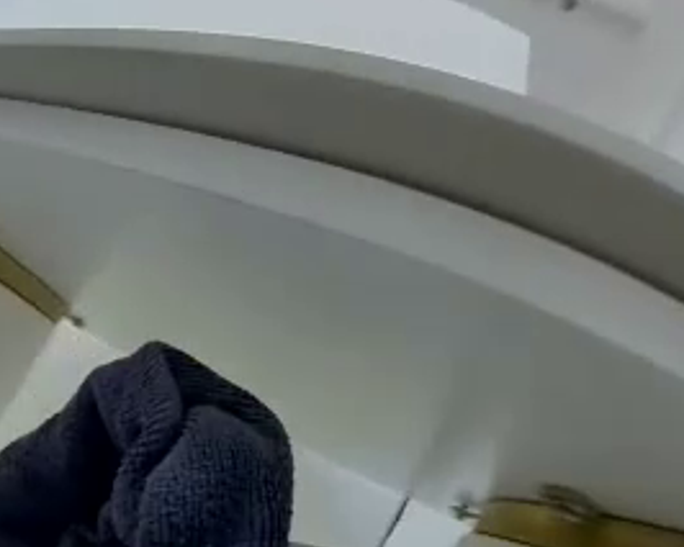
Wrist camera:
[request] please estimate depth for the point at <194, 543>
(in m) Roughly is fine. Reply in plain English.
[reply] The point at <194, 543> sits about 0.06m away.
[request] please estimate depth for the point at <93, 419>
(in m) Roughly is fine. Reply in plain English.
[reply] The point at <93, 419> sits about 0.08m away.
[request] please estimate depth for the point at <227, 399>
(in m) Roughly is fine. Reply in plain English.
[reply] The point at <227, 399> sits about 0.09m away.
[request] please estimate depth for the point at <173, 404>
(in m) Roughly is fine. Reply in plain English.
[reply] The point at <173, 404> sits about 0.08m away.
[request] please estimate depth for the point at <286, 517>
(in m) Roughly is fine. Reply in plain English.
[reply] The point at <286, 517> sits about 0.07m away.
